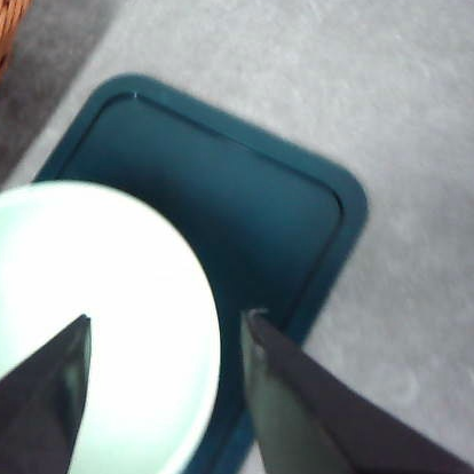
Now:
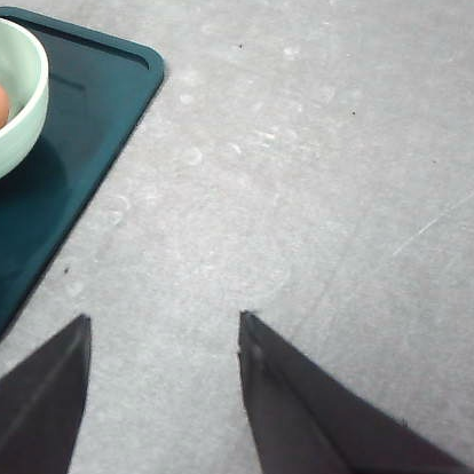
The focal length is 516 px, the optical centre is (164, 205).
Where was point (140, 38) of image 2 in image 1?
[326, 134]
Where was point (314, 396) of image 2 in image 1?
on the gripper
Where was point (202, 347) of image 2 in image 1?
out of view
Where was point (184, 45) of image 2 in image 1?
[399, 153]
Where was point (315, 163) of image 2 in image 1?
out of view
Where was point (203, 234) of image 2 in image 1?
out of view
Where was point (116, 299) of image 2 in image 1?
out of view
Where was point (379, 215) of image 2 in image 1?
out of view
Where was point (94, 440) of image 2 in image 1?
out of view
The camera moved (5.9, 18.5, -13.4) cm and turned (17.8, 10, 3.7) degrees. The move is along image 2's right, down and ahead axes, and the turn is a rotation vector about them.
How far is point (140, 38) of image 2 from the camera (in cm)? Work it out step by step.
In image 1: (326, 134)
Lens distortion: small
Without the rotation = (326, 134) rotated by (-17.8, -10, -3.7) degrees = (231, 288)
Shift in y = 288 - 38 = 250 px
Pixels from centre = 288 - 205 = 83 px
Depth = (focal length * move down - pixels from centre * move ahead) / shift = (516 * 18.5 - 83 * (-13.4)) / 250 = (9546 - (-1112.2)) / 250 = 10658.2 / 250 = 42.6 cm
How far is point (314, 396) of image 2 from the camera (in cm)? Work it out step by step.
In image 1: it moves with the camera, so can't triangulate
Depth ≈ 8.5 cm
